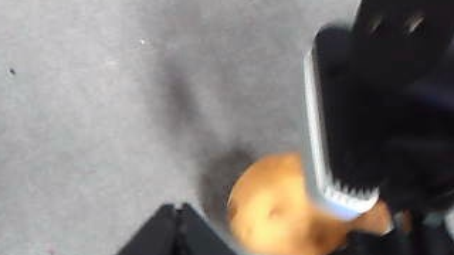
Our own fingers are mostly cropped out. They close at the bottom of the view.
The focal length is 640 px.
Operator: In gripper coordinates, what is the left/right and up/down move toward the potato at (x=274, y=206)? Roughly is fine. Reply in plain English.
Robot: Go 0.05 m to the right and 0.11 m down.
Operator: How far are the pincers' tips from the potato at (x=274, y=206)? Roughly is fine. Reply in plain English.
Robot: 0.25 m from the fingertips.
